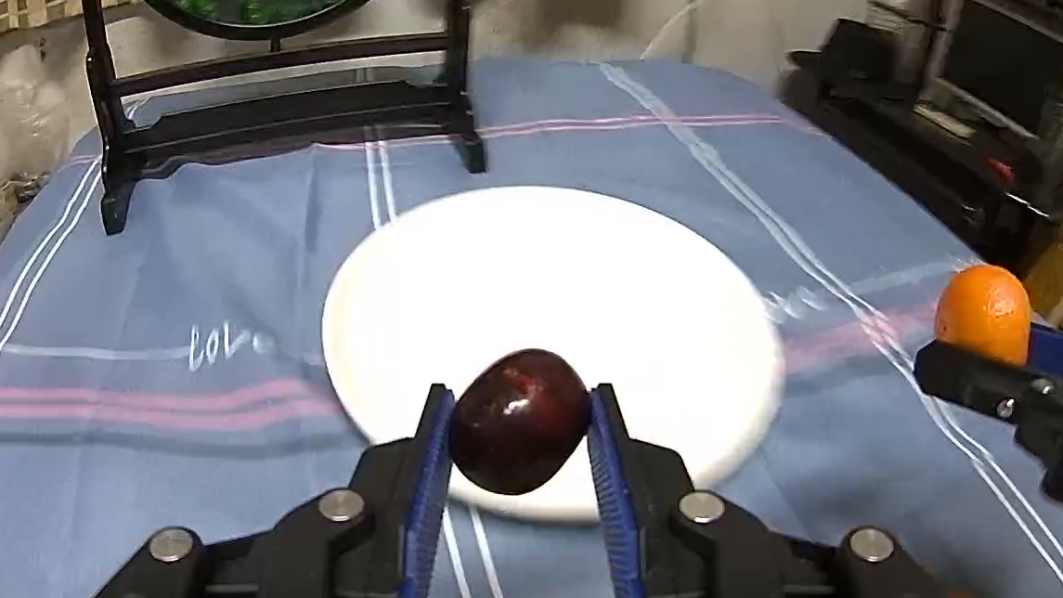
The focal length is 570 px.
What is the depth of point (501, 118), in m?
0.590
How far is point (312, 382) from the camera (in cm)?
28.7
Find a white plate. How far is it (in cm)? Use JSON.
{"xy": [473, 278], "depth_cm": 37.2}
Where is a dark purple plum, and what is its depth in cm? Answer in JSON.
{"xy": [520, 420], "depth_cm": 10.5}
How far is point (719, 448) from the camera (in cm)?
25.0
